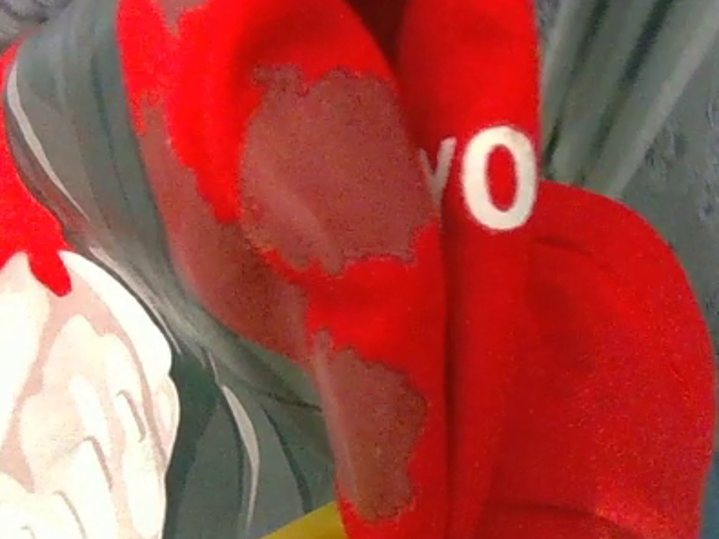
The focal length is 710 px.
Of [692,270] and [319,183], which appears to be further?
[692,270]

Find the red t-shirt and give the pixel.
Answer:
(428, 86)

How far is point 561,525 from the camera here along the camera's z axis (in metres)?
0.078

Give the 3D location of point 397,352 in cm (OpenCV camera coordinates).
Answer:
(0.3, 0.7, 6.1)

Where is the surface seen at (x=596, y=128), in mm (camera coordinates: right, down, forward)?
(109, -65, 323)

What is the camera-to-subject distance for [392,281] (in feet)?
0.198

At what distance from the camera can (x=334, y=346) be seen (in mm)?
62

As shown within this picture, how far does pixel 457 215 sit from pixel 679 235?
10.89 inches

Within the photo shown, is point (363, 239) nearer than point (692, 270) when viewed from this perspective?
Yes

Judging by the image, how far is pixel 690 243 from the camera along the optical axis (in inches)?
11.78

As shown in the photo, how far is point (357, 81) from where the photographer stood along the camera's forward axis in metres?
0.063

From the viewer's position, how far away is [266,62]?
62 mm

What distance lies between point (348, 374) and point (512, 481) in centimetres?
2.9

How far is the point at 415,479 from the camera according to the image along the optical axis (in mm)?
64

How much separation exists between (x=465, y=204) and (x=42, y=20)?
202 mm

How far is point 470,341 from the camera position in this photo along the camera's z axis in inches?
2.57

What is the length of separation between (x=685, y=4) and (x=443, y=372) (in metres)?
0.229
